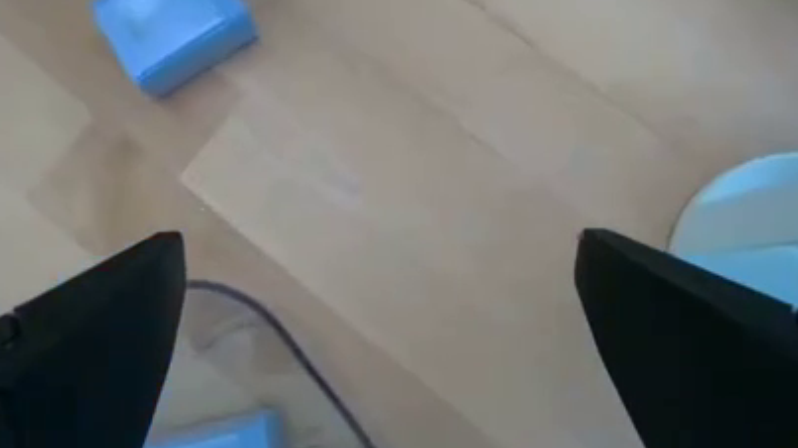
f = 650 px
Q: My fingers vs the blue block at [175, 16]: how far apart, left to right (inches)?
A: 2.9 inches left
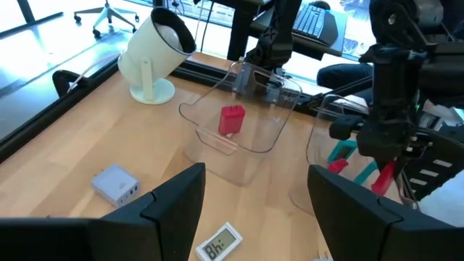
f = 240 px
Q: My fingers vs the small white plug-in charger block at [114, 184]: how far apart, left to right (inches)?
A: 7.6 inches left
